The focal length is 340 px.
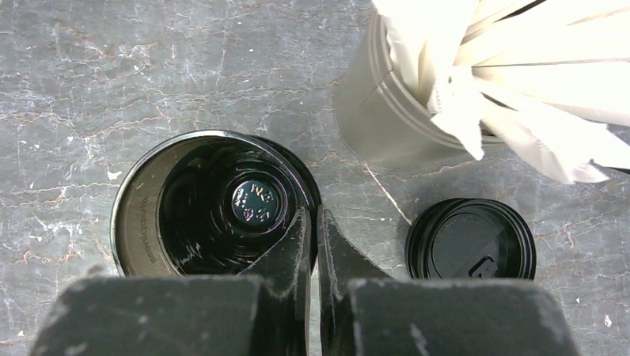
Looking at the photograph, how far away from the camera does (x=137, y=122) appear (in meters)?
0.285

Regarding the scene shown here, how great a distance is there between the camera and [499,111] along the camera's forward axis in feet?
0.445

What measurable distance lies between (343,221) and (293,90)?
0.396 ft

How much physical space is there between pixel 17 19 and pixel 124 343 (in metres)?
0.370

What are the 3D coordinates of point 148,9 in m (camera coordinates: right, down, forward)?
(-0.142, -0.144, 0.290)

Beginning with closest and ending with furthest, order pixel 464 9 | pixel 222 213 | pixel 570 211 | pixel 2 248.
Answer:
1. pixel 464 9
2. pixel 222 213
3. pixel 2 248
4. pixel 570 211

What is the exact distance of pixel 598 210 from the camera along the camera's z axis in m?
0.310

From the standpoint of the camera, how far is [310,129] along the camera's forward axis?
295mm

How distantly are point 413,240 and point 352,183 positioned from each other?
69mm

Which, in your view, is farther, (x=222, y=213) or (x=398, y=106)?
(x=222, y=213)

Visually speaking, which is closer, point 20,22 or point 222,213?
point 222,213

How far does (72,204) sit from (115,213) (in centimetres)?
17.9

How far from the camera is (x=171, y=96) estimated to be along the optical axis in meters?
0.288

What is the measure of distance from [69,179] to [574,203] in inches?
17.35

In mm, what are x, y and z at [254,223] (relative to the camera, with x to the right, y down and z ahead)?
(-36, 27, 206)

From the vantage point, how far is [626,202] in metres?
0.312

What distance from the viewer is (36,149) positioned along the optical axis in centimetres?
27.8

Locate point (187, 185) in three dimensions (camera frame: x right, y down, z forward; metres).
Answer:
(-0.066, 0.004, 0.177)

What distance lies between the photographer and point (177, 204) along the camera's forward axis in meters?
0.176

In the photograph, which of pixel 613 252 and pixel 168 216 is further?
pixel 613 252

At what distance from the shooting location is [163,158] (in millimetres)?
149

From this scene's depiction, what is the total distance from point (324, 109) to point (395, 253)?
0.456 feet

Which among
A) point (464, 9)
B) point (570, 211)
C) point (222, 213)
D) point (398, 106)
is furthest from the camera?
point (570, 211)
